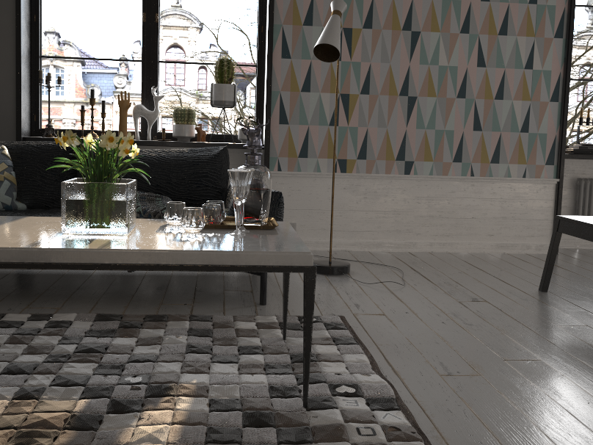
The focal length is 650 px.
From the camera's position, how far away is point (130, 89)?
3437 cm

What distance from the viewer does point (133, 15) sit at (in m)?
33.9

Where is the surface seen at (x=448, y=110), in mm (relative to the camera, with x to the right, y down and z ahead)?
(1162, -860, 4970)

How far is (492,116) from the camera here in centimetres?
501

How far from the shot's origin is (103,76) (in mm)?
34143

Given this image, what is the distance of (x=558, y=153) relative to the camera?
5096 mm

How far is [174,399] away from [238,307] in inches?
47.6

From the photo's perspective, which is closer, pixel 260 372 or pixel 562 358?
pixel 260 372

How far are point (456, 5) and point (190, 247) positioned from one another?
3.70 metres

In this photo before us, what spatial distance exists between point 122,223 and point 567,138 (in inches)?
312

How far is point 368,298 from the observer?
11.6 ft

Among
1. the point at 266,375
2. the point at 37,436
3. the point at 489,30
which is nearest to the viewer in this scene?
the point at 37,436

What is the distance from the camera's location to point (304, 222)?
4957 mm

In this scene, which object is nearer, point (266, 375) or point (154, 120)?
point (266, 375)

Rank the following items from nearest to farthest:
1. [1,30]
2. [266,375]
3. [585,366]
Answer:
[266,375] < [585,366] < [1,30]

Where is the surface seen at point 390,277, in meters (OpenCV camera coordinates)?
(0.58, 0.34, 4.08)

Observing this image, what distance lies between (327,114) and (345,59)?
0.43m

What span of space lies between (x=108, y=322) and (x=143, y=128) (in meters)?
2.39

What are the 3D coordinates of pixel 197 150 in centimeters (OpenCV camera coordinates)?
(-59, -43, 381)

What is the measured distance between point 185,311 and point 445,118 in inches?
109

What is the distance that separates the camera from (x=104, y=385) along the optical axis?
2144 mm

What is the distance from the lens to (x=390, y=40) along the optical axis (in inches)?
191
